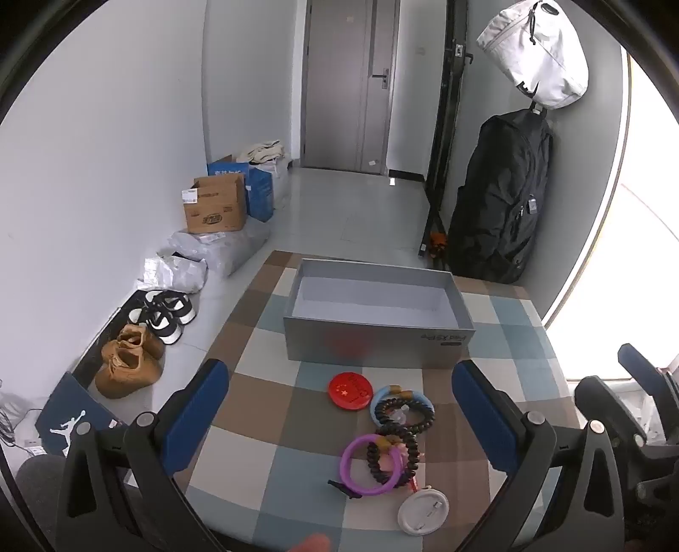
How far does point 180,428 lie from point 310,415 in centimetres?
16.9

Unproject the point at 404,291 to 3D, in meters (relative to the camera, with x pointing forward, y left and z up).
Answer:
(0.311, -0.079, -0.002)

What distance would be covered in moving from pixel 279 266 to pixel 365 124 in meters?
2.25

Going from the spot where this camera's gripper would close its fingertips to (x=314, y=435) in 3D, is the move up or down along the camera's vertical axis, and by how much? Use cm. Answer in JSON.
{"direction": "down", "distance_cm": 8.9}

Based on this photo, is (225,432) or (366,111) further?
(366,111)

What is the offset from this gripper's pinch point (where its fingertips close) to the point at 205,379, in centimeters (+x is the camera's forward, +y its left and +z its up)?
(-4.9, 4.8, 0.2)

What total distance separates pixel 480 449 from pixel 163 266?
107.5 centimetres

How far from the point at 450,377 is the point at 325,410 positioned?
135mm

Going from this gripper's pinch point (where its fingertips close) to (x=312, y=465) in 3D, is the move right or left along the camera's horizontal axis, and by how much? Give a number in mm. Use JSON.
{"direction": "left", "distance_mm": 20}

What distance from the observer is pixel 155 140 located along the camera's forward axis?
2.359 ft

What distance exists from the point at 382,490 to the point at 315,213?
1.53m

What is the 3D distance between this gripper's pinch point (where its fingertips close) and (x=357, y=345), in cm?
11.0

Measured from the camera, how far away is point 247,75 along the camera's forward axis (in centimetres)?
116.2

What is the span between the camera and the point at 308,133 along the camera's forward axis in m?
2.18

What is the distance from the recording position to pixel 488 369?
0.833 feet

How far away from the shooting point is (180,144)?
86.8 cm

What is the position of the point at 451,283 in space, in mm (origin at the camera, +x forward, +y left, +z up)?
(287, -132, 7)

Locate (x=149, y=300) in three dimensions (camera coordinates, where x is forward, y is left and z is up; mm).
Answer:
(794, 710, -40)

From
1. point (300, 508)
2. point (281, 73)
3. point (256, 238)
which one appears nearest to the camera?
point (300, 508)

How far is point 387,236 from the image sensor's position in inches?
53.90

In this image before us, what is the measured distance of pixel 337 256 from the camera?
46.96 inches

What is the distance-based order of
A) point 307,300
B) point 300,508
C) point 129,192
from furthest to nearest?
point 129,192, point 307,300, point 300,508

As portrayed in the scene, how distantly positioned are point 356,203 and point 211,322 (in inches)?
49.83

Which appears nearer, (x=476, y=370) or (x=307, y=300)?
(x=476, y=370)

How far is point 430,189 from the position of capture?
2.01m

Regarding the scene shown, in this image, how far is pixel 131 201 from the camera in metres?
0.70

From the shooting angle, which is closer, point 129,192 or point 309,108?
point 129,192
